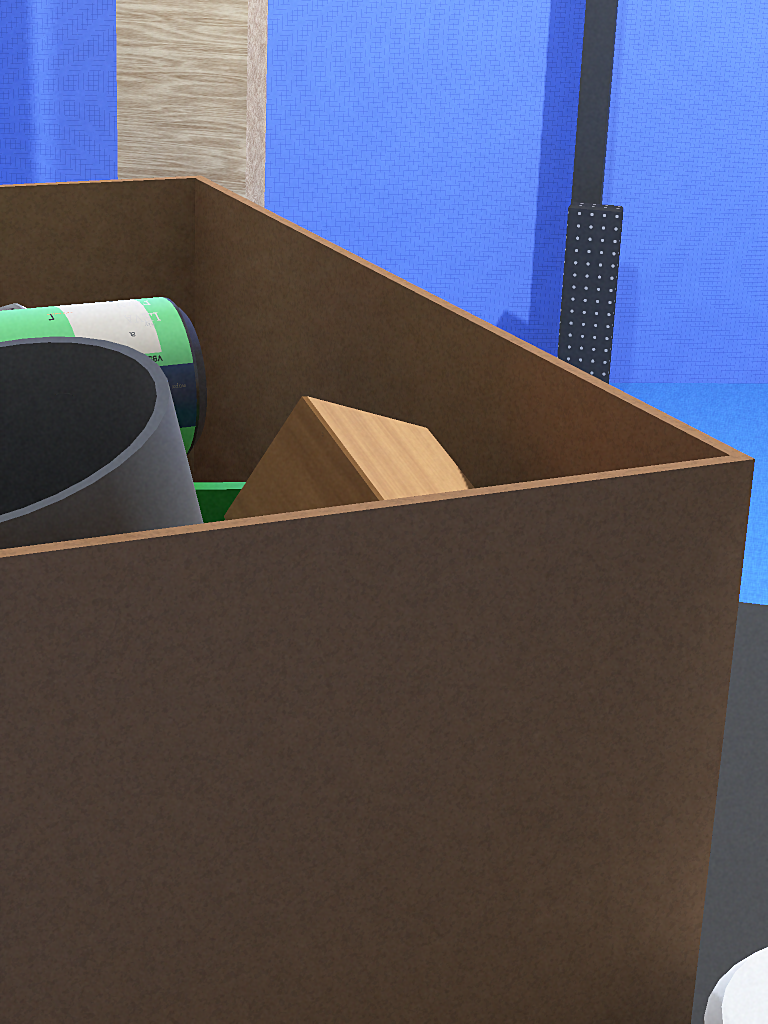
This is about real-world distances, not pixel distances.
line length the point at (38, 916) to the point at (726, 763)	33 centimetres
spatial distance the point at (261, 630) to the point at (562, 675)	8 centimetres
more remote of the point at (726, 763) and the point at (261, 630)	the point at (726, 763)
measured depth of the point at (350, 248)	337 centimetres
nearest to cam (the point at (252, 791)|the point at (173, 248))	the point at (252, 791)
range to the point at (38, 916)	41 centimetres
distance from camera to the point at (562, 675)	45 centimetres
